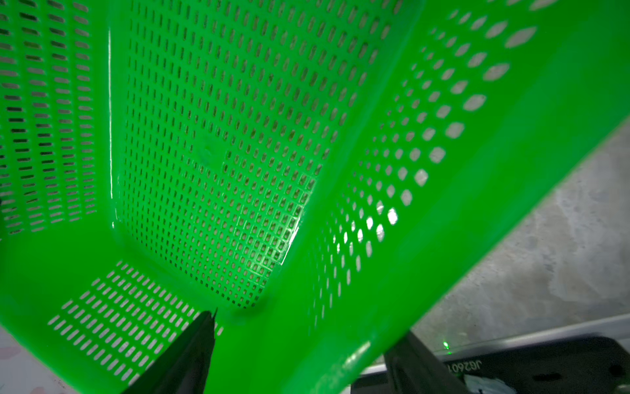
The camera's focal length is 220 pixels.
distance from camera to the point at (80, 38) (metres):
0.17
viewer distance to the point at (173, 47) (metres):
0.16
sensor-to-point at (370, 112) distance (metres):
0.14
